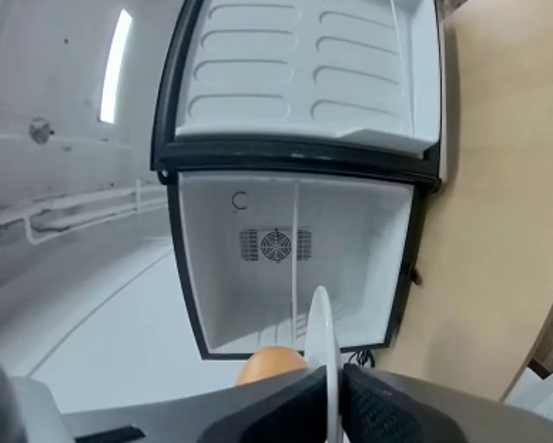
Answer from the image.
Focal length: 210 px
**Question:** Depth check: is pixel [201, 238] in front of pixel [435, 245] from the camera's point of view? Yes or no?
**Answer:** no

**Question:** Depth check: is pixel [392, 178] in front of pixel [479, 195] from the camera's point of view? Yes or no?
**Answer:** no

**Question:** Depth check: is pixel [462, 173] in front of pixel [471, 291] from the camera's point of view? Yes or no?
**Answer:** no

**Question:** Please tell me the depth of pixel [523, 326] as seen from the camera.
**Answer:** 12.0 cm

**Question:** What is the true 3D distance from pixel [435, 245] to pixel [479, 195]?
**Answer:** 13.0 cm

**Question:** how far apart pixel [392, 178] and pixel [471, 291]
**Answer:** 22.0 cm

